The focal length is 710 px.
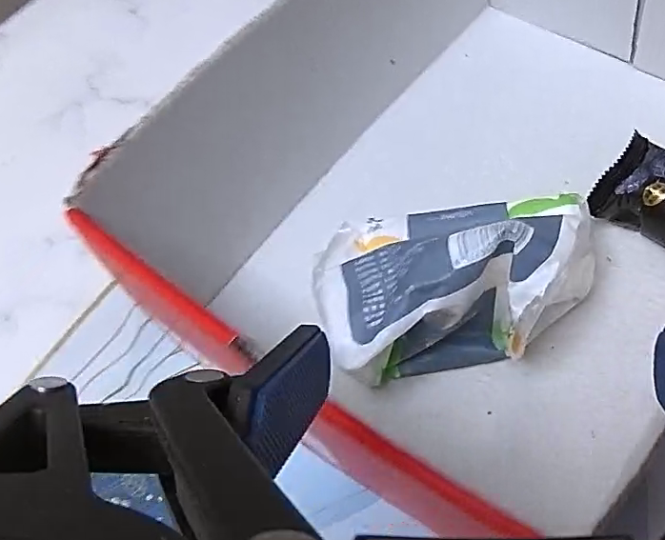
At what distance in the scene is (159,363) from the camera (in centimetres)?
32.7

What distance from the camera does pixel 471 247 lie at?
0.245 meters

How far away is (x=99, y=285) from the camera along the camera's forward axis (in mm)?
357

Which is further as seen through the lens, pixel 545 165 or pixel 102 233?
pixel 545 165

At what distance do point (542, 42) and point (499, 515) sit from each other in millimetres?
302

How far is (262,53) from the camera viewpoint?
0.936ft

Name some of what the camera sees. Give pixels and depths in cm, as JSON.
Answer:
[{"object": "black sachet", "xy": [657, 201], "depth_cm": 28.2}]

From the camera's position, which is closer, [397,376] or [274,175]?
[397,376]

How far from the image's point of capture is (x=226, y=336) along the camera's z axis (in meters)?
0.206

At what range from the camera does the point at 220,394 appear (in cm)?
10.9

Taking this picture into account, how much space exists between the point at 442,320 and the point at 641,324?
0.095 m

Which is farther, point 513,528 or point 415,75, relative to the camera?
point 415,75

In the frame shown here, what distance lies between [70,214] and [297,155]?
0.127 m

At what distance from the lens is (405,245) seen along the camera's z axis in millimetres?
270

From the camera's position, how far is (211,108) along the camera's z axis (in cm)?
27.8

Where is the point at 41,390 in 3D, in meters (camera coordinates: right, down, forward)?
(-0.044, 0.019, 0.099)

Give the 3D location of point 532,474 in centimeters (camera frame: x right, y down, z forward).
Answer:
(7.5, 8.2, 26.5)

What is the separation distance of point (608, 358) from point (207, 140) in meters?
0.188
